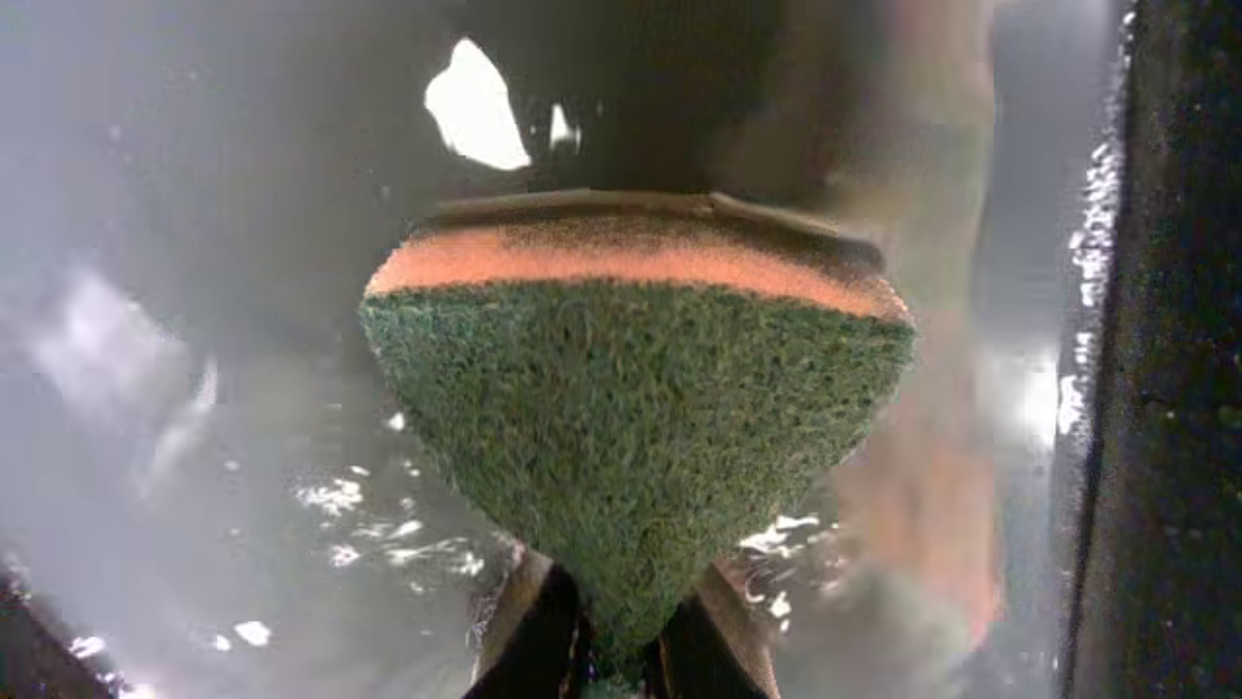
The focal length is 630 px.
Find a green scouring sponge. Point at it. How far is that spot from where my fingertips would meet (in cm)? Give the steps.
Where the fingertips would meet: at (614, 578), depth ≈ 9.5 cm
Green scouring sponge: at (631, 406), depth ≈ 6.5 cm
Forward = object depth − fingertip depth = 6.5 − 9.5 = -3.0 cm
Right of the fingertips ≈ 0.2 cm
Down from the fingertips ≈ -2.9 cm
Distance = √(forward² + right² + down²) = √((-3.0)² + 0.2² + (-2.9)²) = 4.2 cm
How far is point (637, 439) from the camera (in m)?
0.066
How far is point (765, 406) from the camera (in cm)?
6.7
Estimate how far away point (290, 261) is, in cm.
8.0
